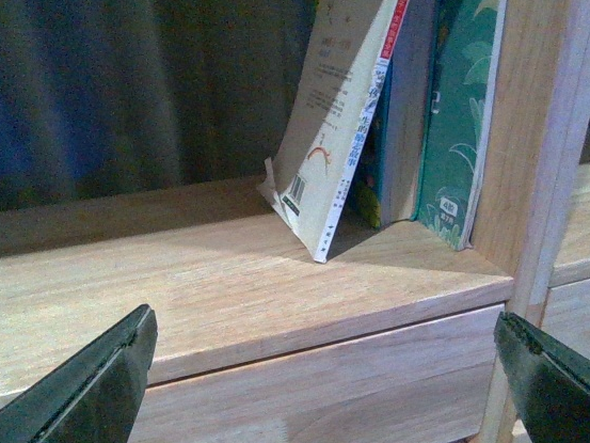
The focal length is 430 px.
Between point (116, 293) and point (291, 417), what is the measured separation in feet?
0.481

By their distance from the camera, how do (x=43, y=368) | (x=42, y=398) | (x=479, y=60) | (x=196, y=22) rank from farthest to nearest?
(x=196, y=22) → (x=479, y=60) → (x=43, y=368) → (x=42, y=398)

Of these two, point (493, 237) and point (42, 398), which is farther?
point (493, 237)

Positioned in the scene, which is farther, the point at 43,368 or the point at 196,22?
the point at 196,22

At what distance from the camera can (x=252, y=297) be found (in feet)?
0.915

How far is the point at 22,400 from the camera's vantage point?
0.067 m

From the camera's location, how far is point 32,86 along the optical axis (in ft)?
1.579

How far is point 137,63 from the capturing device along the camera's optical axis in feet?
1.684

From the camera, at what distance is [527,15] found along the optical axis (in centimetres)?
24.4

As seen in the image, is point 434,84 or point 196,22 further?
point 196,22

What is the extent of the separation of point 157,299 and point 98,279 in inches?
2.46

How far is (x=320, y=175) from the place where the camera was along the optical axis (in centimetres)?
32.1

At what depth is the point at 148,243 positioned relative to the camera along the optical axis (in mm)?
364

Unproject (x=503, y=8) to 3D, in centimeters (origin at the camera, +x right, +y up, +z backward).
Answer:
(12.2, 12.5, -25.5)

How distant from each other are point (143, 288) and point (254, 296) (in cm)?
8.2

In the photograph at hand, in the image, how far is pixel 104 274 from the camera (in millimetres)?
319

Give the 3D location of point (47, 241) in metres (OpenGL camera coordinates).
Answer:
(-0.225, -0.018, -0.380)

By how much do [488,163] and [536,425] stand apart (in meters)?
0.234

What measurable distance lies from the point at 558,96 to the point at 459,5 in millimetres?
92

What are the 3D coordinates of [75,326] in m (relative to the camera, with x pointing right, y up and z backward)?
(-0.138, -0.066, -0.261)

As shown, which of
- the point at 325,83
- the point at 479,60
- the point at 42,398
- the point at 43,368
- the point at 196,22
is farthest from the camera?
the point at 196,22

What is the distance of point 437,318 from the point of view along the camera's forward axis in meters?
0.278

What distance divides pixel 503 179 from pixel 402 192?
3.51 inches
